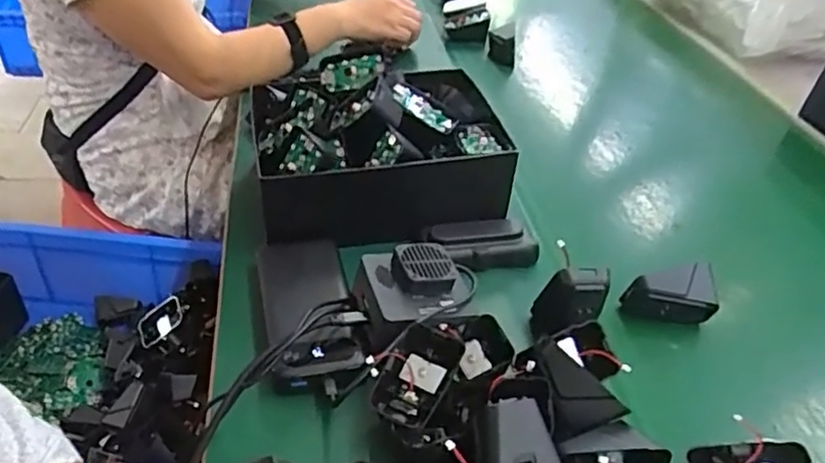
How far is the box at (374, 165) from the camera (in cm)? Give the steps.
Edge pixels: (255, 147), (516, 147)
Physical span ≈ 25.3 cm
Apparent span = 516 - 255 = 261 px
Focal length ≈ 630 px
Distance = focal length * physical span / apparent span = 630 * 25.3 / 261 = 61.1 cm
